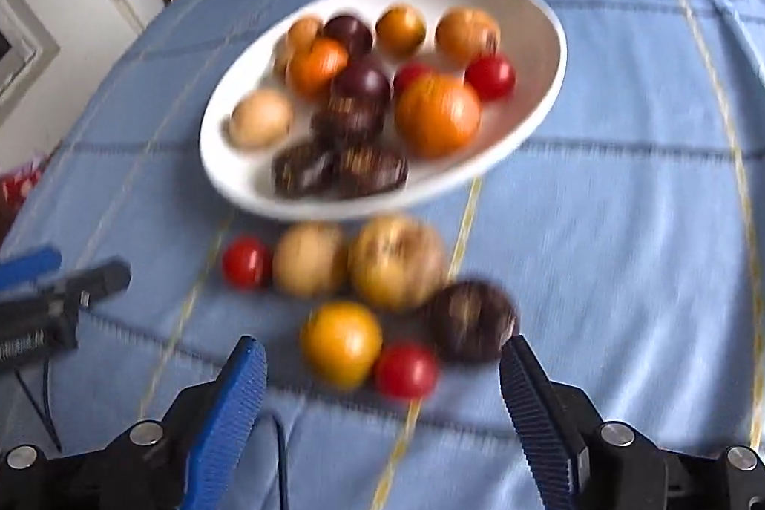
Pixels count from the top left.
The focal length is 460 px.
[request] Determine whether the red cherry tomato at 404,373 is wider than 1.6 cm. Reply YES or NO.
[reply] YES.
[request] Which one is closer to the lens, the white oval dish or the red cherry tomato at 404,373, in this image?
[reply] The red cherry tomato.
[request] How far do you reckon the white oval dish at 532,35 is from the red cherry tomato at 404,373? In cm, please.
[reply] 22.9 cm.
[request] Tell me the distance from the viewpoint to the dark purple fruit at 351,31. In cm, please.
[reply] 32.0 cm.
